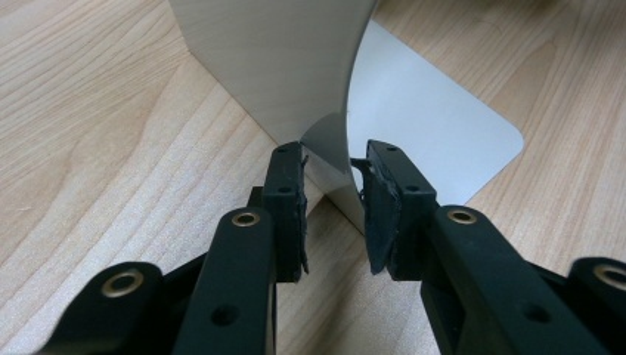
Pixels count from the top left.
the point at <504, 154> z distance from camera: 12.8 cm
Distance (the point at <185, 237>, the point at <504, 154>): 12.6 cm
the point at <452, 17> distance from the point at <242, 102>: 12.3 cm
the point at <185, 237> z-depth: 11.0 cm
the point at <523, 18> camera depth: 17.1 cm
